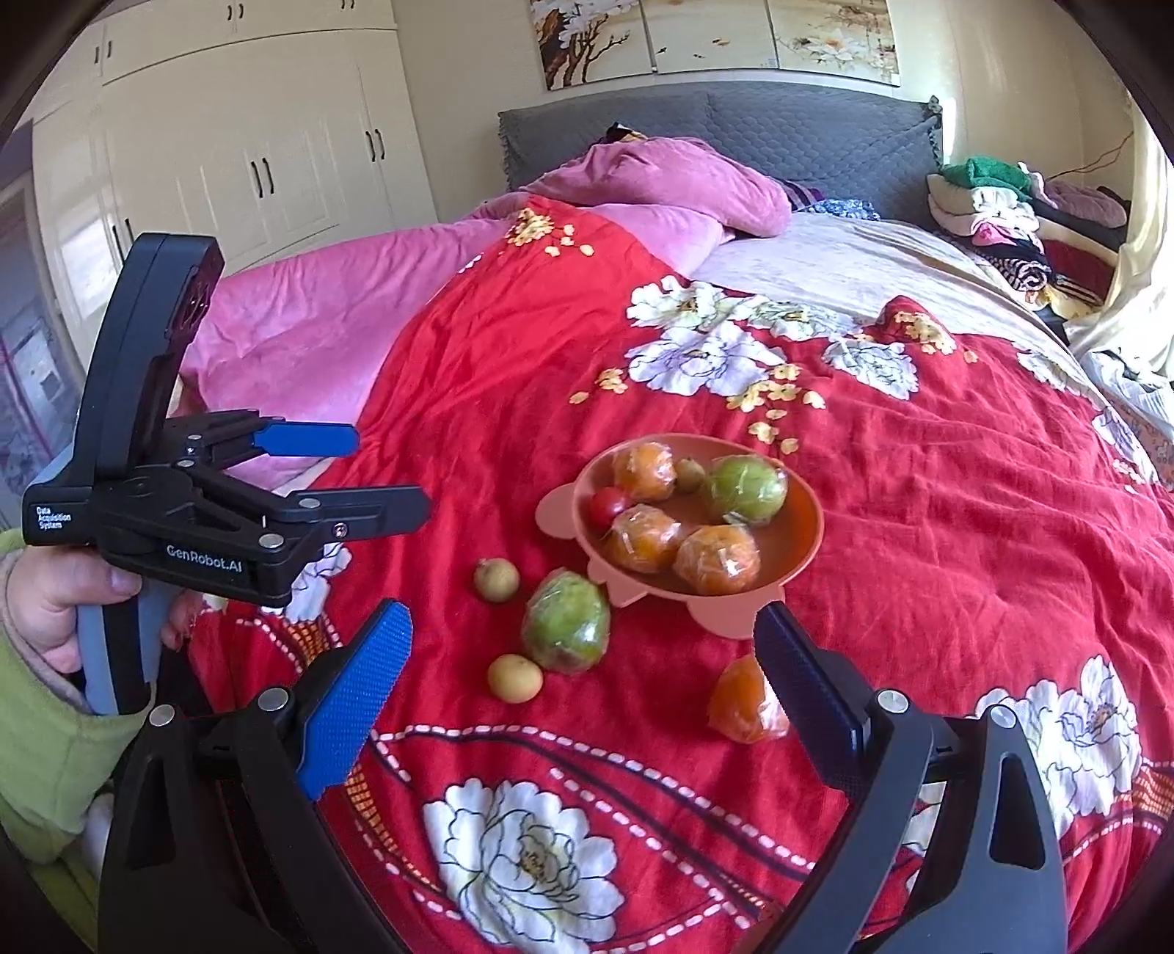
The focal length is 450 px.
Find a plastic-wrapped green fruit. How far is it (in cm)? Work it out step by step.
Pixel: (569, 614)
Edges: (526, 613), (609, 631)
Size in pixels = √((609 − 526)² + (631 − 613)²) = 85 px
Real size ≈ 4.2 cm
Depth = focal length × real size ÷ size in pixels = 450 × 4.2 ÷ 85 = 22.2 cm
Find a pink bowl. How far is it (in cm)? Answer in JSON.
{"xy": [789, 541], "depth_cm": 23.6}
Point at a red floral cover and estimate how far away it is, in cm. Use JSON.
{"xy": [601, 789], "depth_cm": 16.5}
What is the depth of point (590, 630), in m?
0.207
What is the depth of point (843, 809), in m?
0.127
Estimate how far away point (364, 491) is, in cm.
14.2
